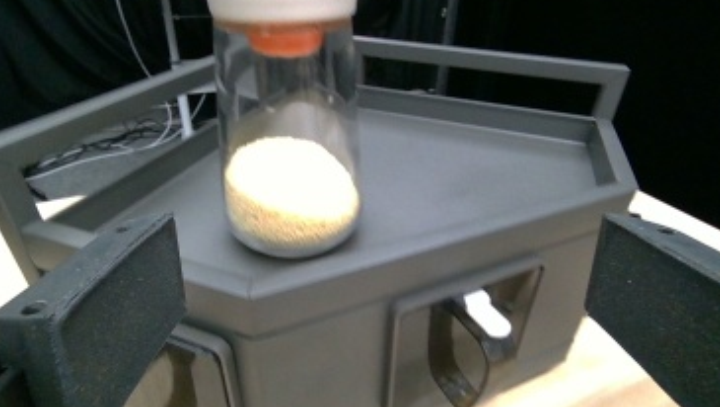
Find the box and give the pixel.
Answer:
[492,186]

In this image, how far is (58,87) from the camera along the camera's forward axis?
1.86 m

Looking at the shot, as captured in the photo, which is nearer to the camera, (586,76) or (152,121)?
(586,76)

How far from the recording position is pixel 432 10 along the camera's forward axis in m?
2.39

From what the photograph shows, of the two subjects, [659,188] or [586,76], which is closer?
[586,76]

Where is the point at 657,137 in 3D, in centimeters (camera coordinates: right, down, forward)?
(66.2, -14.7, 96.9)

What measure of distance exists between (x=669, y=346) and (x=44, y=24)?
225.5 cm

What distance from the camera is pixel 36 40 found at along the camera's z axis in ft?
5.75

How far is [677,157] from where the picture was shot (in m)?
0.94

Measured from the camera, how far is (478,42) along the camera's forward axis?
4.585ft

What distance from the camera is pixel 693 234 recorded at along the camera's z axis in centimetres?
49.8

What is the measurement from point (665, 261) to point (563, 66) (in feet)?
0.88

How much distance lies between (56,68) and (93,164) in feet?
1.55

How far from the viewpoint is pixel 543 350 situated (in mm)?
288

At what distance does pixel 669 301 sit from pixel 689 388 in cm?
1.5

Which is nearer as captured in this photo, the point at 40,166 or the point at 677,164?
the point at 677,164

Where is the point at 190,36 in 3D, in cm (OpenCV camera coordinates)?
(-76.3, -74.8, 190.2)

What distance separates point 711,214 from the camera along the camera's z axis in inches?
35.52
